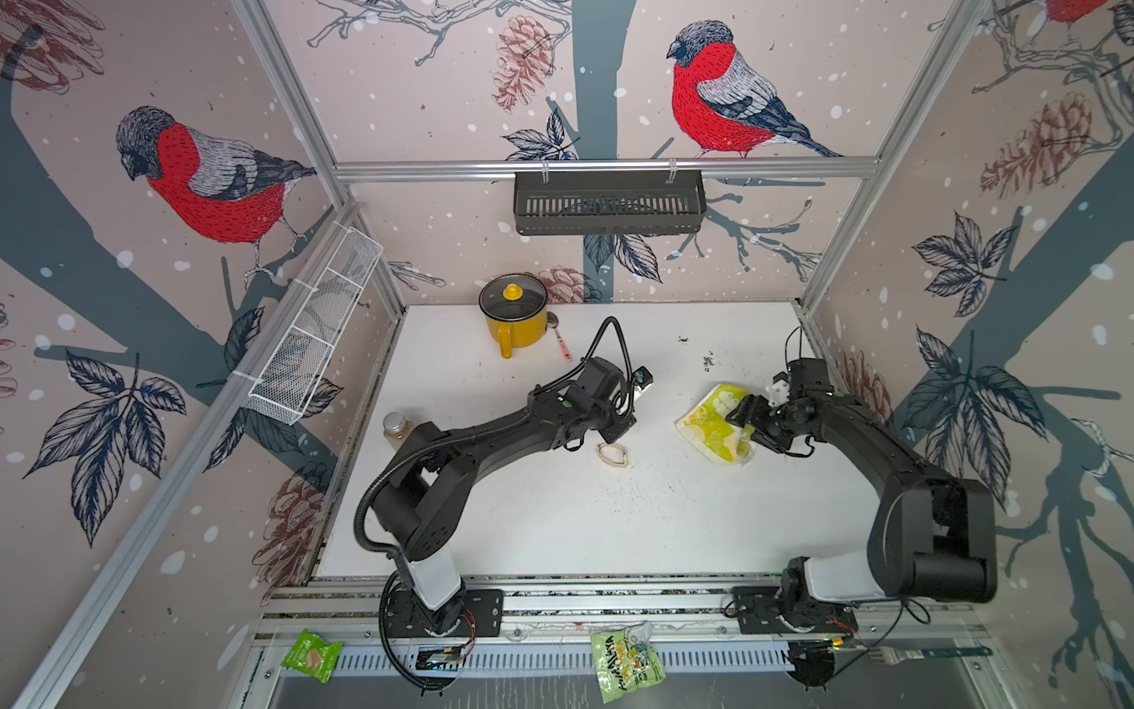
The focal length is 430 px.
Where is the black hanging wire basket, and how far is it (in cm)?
(606, 205), 106.2 cm
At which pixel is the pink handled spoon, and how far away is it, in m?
(552, 319), 1.187 m
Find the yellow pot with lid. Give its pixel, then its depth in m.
(514, 305), 1.104 m
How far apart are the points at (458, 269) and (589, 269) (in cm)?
35.9
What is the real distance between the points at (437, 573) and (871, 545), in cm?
53.8
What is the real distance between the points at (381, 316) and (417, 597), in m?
0.817
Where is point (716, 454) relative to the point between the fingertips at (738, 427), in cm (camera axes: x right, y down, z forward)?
-4.6, 5.8, 0.4
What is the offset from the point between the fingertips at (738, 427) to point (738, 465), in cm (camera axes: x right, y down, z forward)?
0.9, 8.6, 2.3
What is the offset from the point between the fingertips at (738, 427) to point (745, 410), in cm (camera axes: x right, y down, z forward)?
-1.7, -4.9, -7.9
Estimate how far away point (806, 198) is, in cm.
102.9
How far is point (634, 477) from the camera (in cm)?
91.0
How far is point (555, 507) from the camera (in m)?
0.874
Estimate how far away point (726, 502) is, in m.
0.883
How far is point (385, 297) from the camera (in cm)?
120.8
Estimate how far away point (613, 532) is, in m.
0.845
